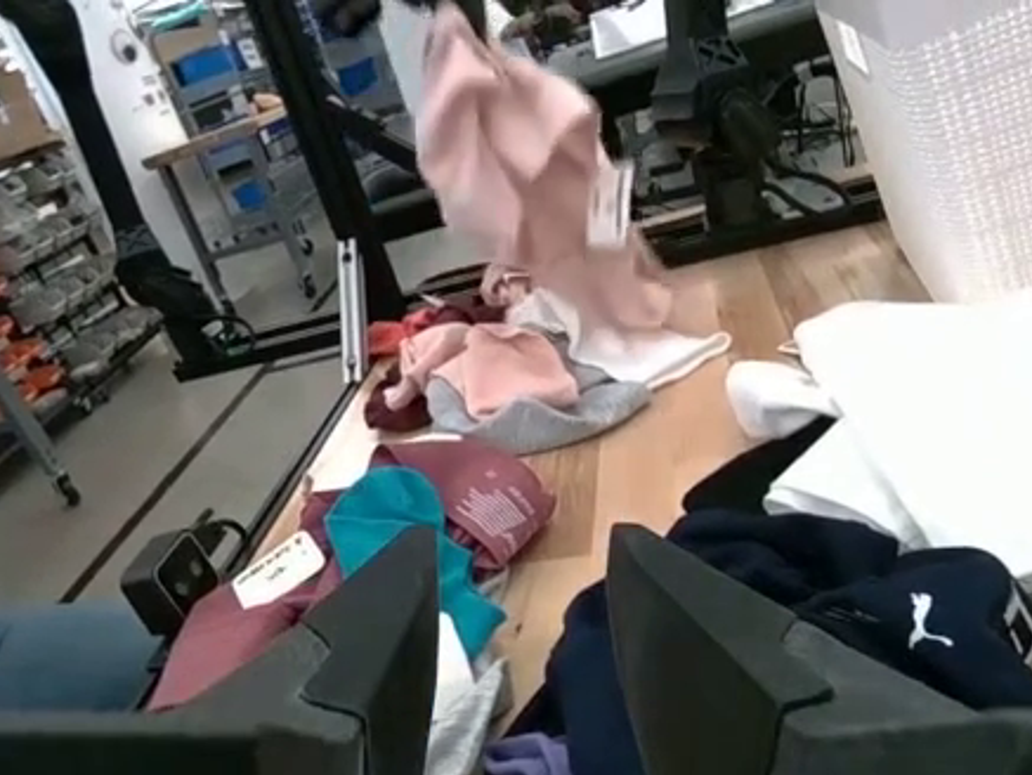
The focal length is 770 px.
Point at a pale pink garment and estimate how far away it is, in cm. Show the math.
Position in the image: (511, 150)
Edges: (494, 251), (591, 103)
Size in the image = √((591 − 494)² + (251 − 103)²) = 177 px
Physical size ≈ 11.4 cm
Depth = focal length × physical size ÷ size in the image = 770 × 11.4 ÷ 177 = 49.6 cm
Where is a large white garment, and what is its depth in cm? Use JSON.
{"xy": [971, 457], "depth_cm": 29.4}
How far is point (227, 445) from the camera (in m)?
2.877
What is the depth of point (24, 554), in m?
2.661
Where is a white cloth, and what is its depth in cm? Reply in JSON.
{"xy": [652, 357], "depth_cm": 55.2}
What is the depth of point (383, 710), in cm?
7.1
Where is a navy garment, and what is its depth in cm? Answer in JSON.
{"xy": [825, 565], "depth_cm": 29.4}
